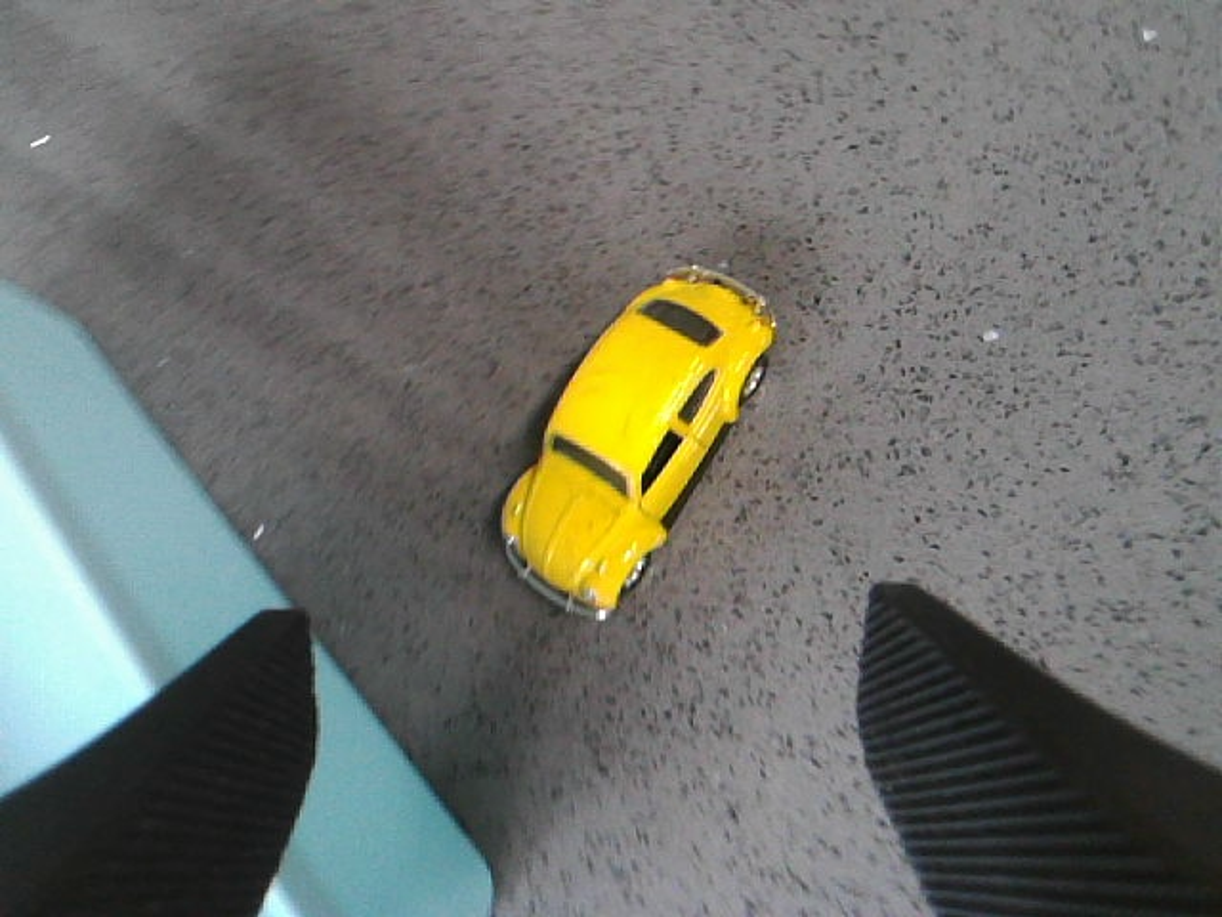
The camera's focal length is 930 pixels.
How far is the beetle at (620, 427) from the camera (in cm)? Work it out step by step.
Real span ≈ 4.8 cm
Endpoints: (562, 392), (698, 475)
Span in pixels = √((698 - 562)² + (475 - 392)²) = 159 px
Distance from the camera = focal length · real span / span in pixels = 930 · 4.8 / 159 = 28.1 cm
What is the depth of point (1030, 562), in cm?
25.8
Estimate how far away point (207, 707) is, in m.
0.084
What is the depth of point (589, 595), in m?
0.277
